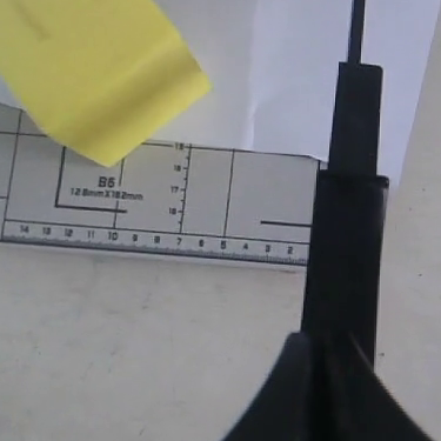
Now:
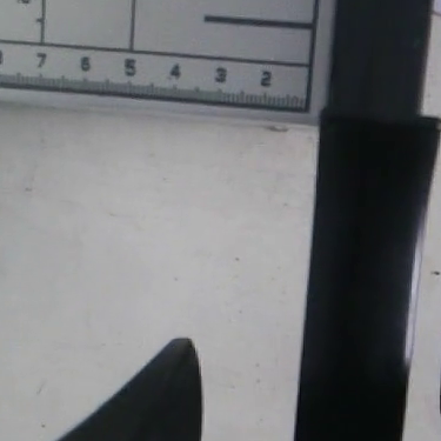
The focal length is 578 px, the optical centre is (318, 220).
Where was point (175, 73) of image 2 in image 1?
[245, 247]
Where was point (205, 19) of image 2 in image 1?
[261, 222]
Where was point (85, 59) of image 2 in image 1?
[201, 240]
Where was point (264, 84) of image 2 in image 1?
[289, 252]
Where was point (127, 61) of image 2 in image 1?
[222, 242]
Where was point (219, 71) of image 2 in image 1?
[267, 246]
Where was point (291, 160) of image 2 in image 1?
[298, 289]
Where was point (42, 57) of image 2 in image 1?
[180, 239]
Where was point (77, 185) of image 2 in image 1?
[174, 304]
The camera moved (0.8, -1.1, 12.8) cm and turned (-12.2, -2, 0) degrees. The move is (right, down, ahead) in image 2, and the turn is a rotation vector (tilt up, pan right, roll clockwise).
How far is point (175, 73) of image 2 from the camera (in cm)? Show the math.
In image 1: (245, 247)
Lens distortion: small
Without the rotation = (245, 247) rotated by (12.2, 2, 0) degrees = (265, 123)
Parallax in x = 265 - 175 = 90 px
Pixels from centre = 265 - 318 = -53 px
Depth = (focal length * move right - pixels from centre * move ahead) / parallax = (578 * 0.8 - (-53) * 12.8) / 90 = (462.4 - (-678.4)) / 90 = 1140.8 / 90 = 12.7 cm
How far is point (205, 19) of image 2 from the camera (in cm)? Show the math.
In image 1: (261, 222)
Lens distortion: small
Without the rotation = (261, 222) rotated by (12.2, 2, 0) degrees = (280, 97)
Parallax in y = 97 - 19 = 78 px
Pixels from centre = 97 - 220 = -123 px
Depth = (focal length * move down - pixels from centre * move ahead) / parallax = (578 * (-1.1) - (-123) * 12.8) / 78 = (-635.8 - (-1574.4)) / 78 = 938.6 / 78 = 12.0 cm
